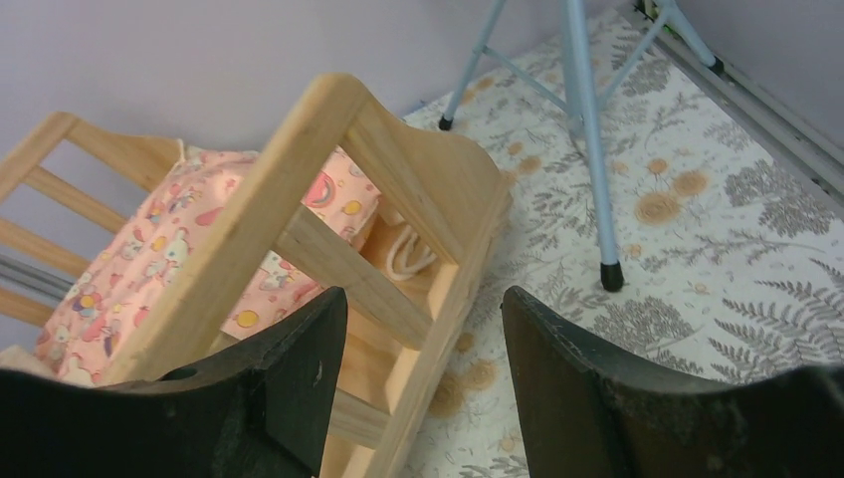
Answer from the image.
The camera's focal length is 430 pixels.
Carrying the slat near (312, 248) to the cushion near (115, 293) means a horizontal move to the left in the frame.
Relative to the slat near (312, 248), the cushion near (115, 293) in camera depth is farther.
